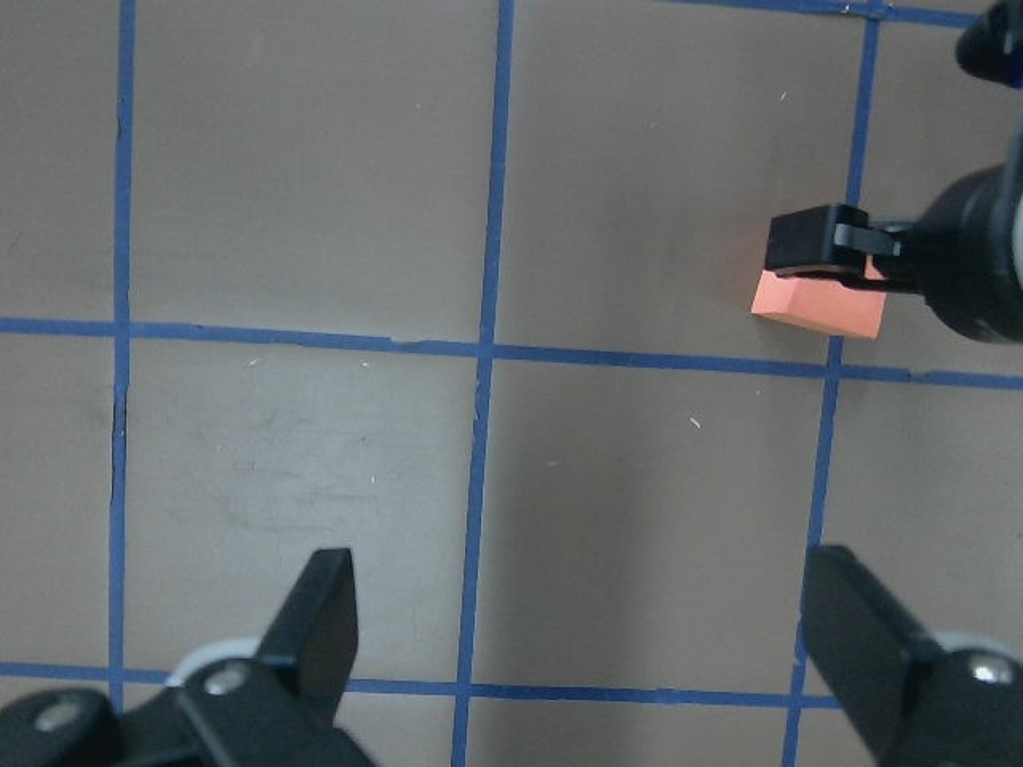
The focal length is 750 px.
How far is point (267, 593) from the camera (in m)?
0.512
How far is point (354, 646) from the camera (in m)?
0.144
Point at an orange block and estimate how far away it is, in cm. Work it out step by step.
Location: (816, 304)
Edge pixels: (756, 292), (882, 317)
Span in the image = √((882 − 756)² + (317 − 292)²) = 128 px
Physical span ≈ 7.9 cm
Depth = focal length × physical span ÷ span in the image = 750 × 7.9 ÷ 128 = 46.3 cm
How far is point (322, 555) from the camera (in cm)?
14.0
